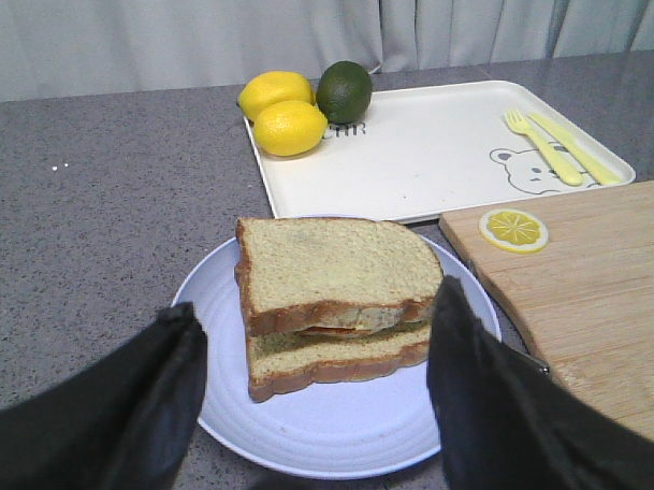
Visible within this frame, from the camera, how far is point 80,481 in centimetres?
6.8

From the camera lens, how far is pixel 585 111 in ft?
2.234

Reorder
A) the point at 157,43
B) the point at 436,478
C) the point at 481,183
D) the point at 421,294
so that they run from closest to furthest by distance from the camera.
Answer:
1. the point at 436,478
2. the point at 421,294
3. the point at 481,183
4. the point at 157,43

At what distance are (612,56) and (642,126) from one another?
0.810ft

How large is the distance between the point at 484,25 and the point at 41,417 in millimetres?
824

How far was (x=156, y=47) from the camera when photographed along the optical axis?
67.7 cm

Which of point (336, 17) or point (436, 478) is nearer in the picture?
point (436, 478)

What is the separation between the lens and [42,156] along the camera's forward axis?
0.576m

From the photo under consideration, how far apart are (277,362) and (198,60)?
1.648ft

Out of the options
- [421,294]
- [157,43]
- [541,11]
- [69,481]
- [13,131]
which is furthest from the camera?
[541,11]

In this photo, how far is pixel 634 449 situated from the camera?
69mm

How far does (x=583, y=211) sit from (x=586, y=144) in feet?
0.502

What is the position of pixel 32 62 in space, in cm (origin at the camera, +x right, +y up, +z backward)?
(-36.4, 22.5, -64.9)

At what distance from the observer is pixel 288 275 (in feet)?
1.134

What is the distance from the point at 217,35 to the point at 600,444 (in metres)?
0.709

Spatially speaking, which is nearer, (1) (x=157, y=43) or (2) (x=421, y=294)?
(2) (x=421, y=294)

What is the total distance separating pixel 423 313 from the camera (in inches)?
13.73

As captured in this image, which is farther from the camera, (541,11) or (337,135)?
(541,11)

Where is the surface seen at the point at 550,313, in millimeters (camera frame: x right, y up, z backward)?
(162, -49, -387)

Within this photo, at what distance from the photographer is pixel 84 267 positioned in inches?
17.44

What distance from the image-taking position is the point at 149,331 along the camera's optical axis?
0.314 feet

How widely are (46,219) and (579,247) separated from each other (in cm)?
47.3

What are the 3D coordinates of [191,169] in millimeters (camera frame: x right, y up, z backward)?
(-144, 81, -561)
